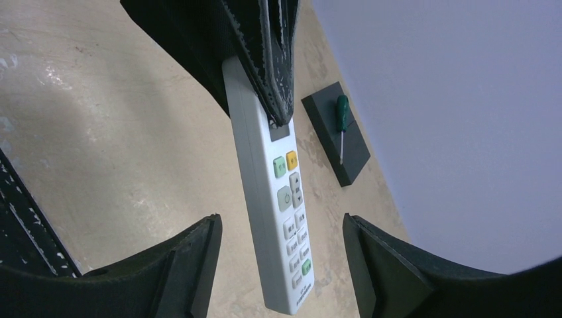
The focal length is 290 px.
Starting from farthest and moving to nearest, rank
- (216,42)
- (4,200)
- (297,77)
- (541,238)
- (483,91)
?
(541,238), (483,91), (297,77), (4,200), (216,42)

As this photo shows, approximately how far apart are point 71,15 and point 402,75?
0.68 metres

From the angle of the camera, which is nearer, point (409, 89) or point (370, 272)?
point (370, 272)

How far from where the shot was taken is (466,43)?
636 millimetres

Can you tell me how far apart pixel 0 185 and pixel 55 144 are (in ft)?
0.15

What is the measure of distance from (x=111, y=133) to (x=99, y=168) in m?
0.04

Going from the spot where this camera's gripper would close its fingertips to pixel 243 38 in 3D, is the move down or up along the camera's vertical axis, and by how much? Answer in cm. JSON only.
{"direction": "up", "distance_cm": 7.8}

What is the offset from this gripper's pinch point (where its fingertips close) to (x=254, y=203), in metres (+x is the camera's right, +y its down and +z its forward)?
(-0.016, -0.004, 0.010)

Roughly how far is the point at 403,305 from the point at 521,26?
0.75m

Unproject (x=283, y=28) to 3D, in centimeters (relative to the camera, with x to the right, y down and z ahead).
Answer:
(-0.1, -6.5, 13.9)

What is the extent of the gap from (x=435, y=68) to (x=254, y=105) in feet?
2.25

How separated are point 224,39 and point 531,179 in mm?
807

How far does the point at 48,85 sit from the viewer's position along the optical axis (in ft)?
0.80

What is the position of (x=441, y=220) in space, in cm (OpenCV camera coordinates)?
(43.9, 16.4, 80.9)

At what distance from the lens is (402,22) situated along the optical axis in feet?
2.24

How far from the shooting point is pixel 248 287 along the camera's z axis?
354mm

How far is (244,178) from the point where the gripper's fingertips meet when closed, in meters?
0.03

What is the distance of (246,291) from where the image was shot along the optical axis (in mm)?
348

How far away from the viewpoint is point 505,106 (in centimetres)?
64.2

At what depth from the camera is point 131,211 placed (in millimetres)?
271

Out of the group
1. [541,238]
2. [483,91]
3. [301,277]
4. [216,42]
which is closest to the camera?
[216,42]

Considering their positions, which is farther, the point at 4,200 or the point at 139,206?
the point at 139,206

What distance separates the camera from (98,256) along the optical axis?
0.24m

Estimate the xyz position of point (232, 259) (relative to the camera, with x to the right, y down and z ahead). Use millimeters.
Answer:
(-65, 116, 345)

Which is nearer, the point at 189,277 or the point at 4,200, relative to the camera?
the point at 189,277

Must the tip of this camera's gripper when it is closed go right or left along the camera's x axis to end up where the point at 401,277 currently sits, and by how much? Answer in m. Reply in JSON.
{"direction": "right", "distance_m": 0.032}

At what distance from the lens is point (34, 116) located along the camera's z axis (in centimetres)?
23.1
